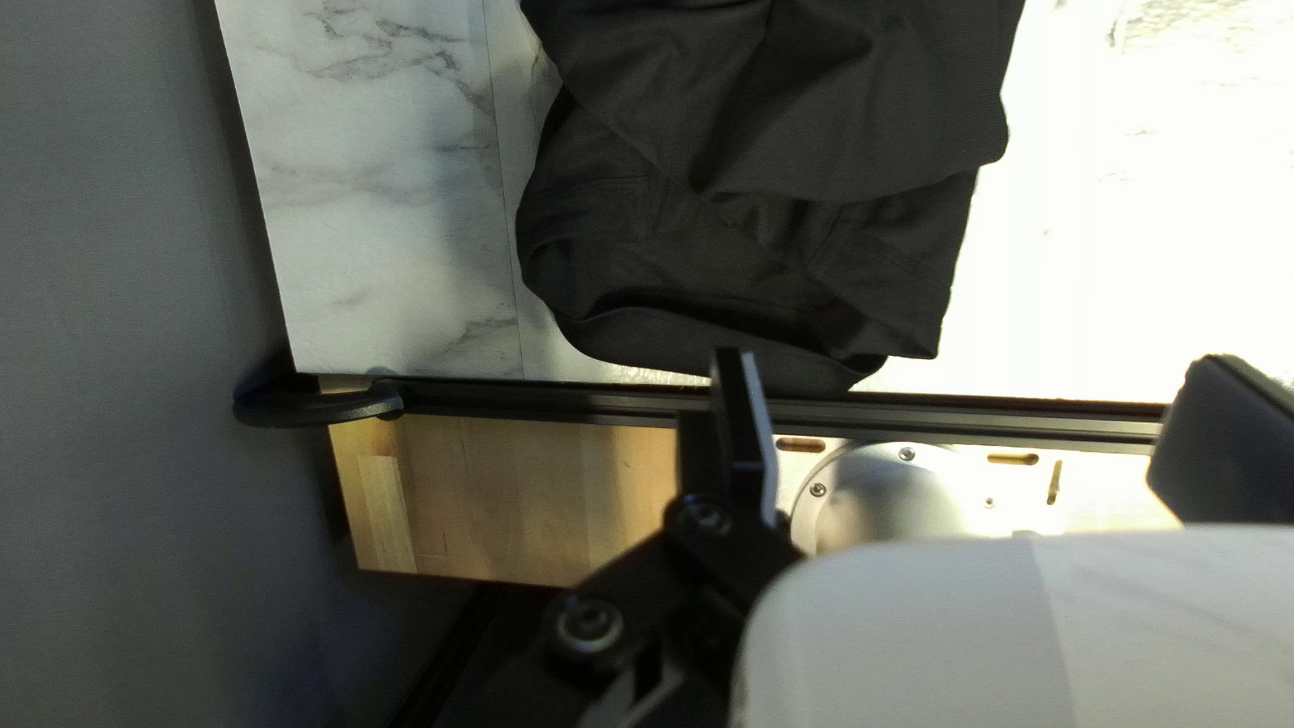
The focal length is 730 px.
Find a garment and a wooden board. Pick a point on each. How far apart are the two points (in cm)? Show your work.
Garment: at (775, 130), depth ≈ 33.2 cm
Wooden board: at (487, 499), depth ≈ 50.6 cm
Offset in the image plane ≈ 25.9 cm
Depth offset = 50.6 − 33.2 = 17.4 cm
Distance = √(offset in the image plane² + depth offset²) = √(25.9² + 17.4²) = 31.2 cm
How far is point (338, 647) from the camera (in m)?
0.589
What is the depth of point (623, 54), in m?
0.333
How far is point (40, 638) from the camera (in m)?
0.361
